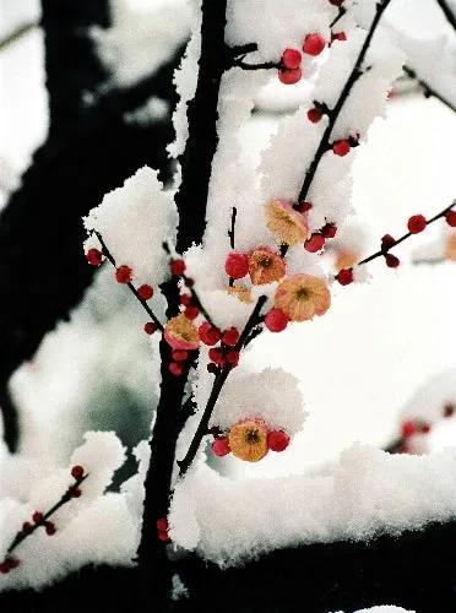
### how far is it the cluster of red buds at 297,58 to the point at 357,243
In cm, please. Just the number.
15.6

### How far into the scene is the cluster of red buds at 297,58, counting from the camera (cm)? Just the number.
38.9

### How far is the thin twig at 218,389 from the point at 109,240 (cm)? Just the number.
9.2

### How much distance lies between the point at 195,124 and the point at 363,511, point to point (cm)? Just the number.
23.9

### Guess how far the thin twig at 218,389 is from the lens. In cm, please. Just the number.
40.8

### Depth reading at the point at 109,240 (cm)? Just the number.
44.2

